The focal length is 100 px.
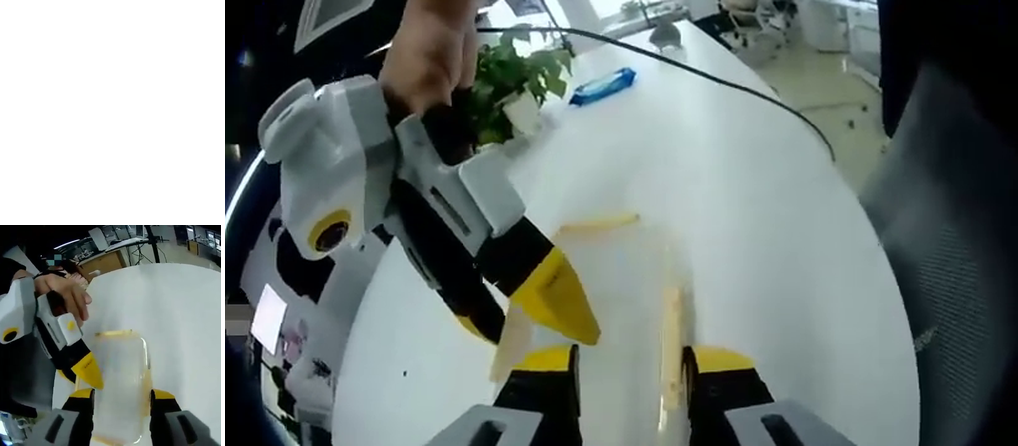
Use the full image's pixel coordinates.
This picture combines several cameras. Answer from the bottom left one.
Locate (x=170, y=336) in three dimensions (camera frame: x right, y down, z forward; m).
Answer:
(0.133, 0.000, 0.185)

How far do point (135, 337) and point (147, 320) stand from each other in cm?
5.5

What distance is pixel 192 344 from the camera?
15.3cm

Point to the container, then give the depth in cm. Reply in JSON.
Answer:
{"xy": [120, 363], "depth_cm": 20.5}

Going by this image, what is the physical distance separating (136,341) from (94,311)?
0.194m

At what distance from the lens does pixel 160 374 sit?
159 millimetres

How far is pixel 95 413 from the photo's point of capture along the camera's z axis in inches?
6.54

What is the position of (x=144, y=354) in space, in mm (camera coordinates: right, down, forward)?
(70, 41, 192)

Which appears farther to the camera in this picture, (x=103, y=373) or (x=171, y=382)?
(x=103, y=373)

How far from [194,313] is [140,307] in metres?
0.158

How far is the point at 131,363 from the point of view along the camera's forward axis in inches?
7.67

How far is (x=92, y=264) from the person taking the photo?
1.481 metres

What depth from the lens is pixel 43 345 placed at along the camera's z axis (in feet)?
0.438

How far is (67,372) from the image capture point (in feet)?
0.473

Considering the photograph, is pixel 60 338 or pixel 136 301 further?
pixel 136 301

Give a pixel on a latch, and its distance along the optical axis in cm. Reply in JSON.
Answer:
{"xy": [147, 379], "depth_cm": 16.5}

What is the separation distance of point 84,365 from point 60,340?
0.126ft

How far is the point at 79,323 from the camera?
0.123 meters

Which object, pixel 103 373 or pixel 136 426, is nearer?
pixel 136 426
